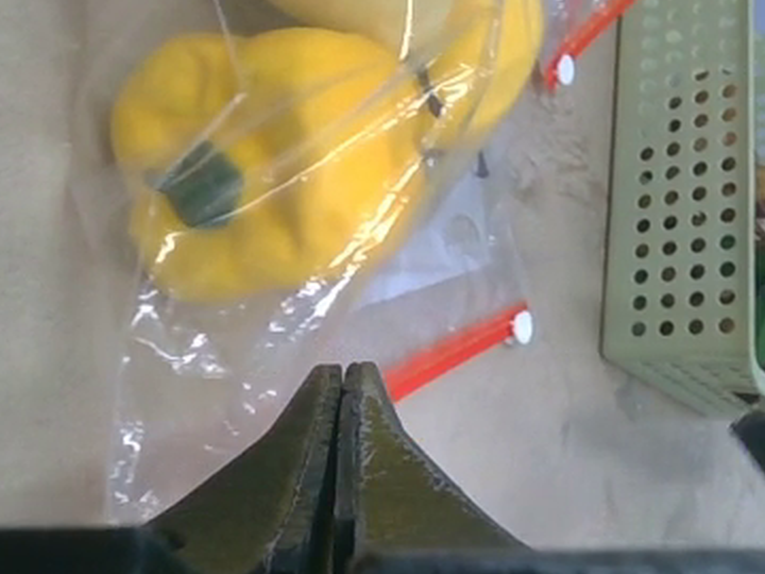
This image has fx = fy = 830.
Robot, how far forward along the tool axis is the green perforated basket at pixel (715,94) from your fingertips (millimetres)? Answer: 284 millimetres ahead.
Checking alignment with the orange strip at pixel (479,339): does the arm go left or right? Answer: My answer: right.
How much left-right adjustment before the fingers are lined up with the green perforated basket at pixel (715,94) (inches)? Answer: That's 7.5 inches right.
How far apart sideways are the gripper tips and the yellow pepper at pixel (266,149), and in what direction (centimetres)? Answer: About 1.9 centimetres left.
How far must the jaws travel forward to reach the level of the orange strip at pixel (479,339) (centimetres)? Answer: I'd say 12.5 centimetres.
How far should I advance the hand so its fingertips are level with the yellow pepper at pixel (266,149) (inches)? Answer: Something like 2.4 inches.
